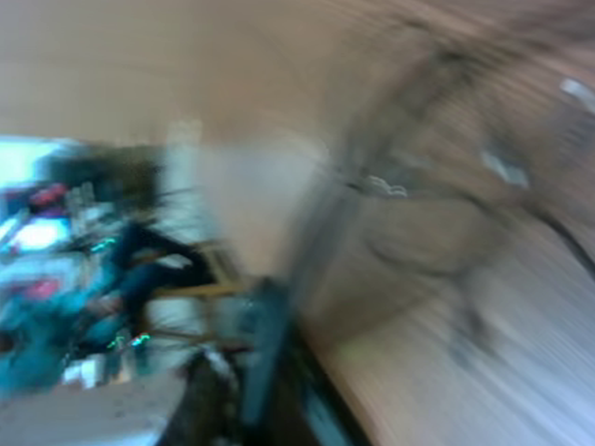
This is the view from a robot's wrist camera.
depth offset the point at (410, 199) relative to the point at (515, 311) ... 0.07 metres
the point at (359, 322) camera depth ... 0.44 metres
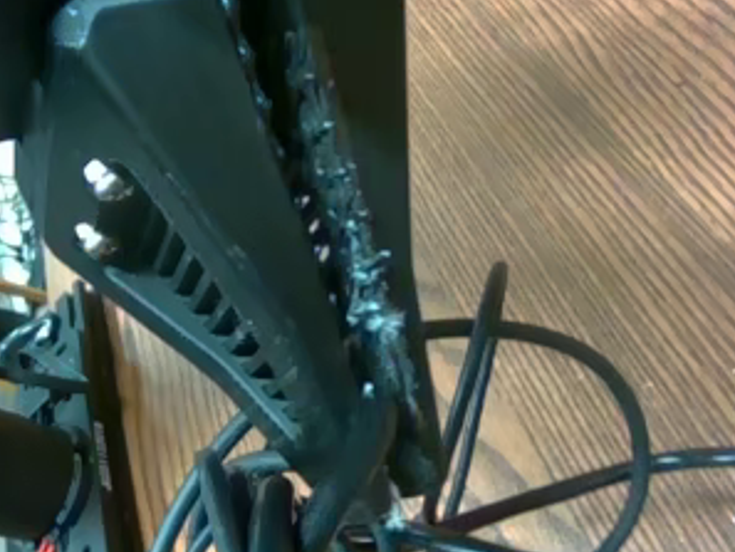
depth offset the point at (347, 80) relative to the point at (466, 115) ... -0.27 metres
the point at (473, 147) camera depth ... 0.37 metres
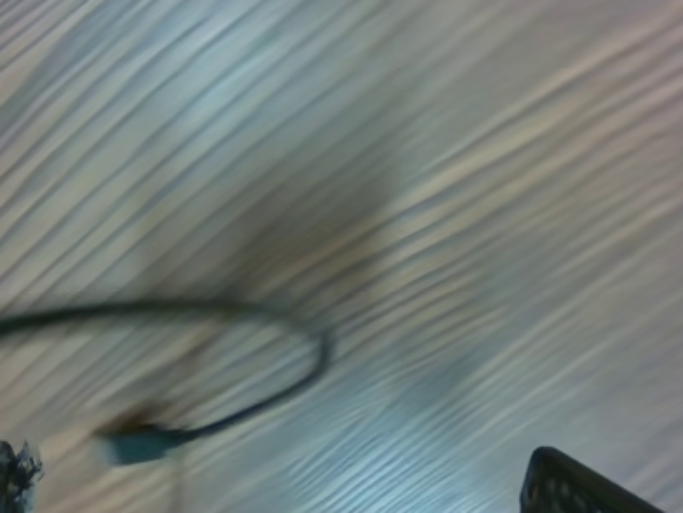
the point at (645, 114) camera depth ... 0.24 metres
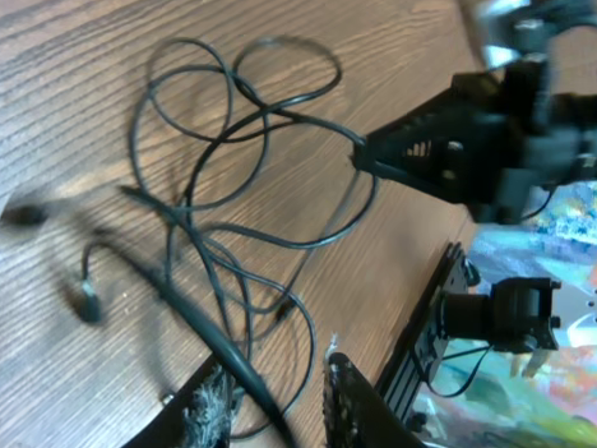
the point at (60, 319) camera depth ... 0.25 metres
